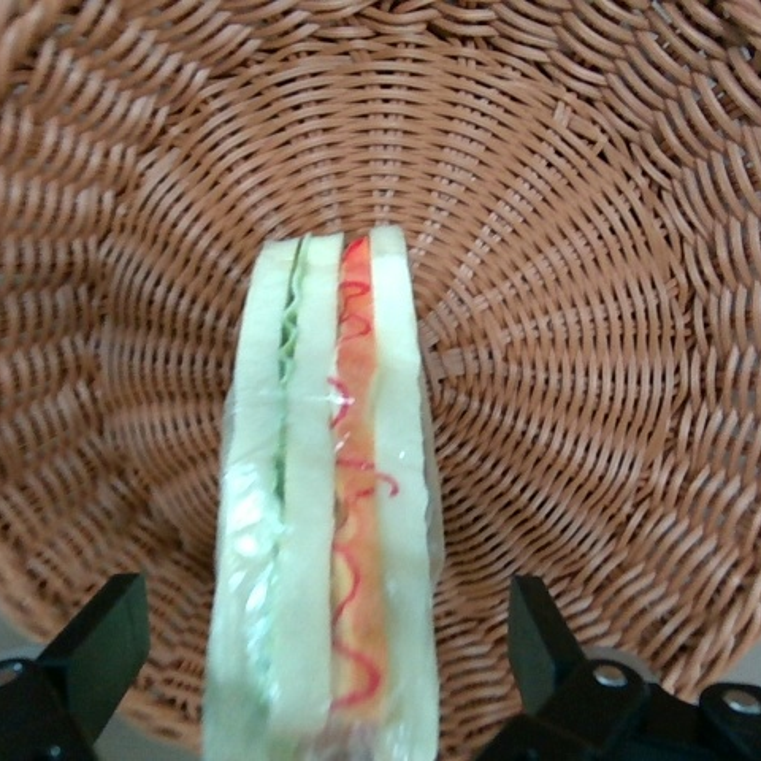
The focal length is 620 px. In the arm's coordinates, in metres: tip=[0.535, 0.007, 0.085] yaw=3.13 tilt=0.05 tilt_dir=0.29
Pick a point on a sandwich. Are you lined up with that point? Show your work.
Sandwich: pixel (327, 571)
Going straight down, the gripper lands at: (332, 585)
Offset right in the picture ≈ 0.002 m
Offset up in the picture ≈ 0.016 m
Picture right, in the arm's axes = (cos(yaw), sin(yaw)) = (cos(3.13), sin(3.13)) = (-1.000, 0.012)
Picture up, in the arm's axes = (-sin(yaw), cos(yaw)) = (-0.012, -1.000)
Move = offset right × picture right + offset up × picture up = 0.002 × (-1.000, 0.012) + 0.016 × (-0.012, -1.000) = (-0.002, -0.016) m
Goal = tip + move = (0.535, 0.007) + (-0.002, -0.016) = (0.533, -0.009) m
Length of the move = √((-0.002)² + (-0.016)²) = 0.016 m
Lined up (within 0.02 m)? 0.016 < 0.02, so yes
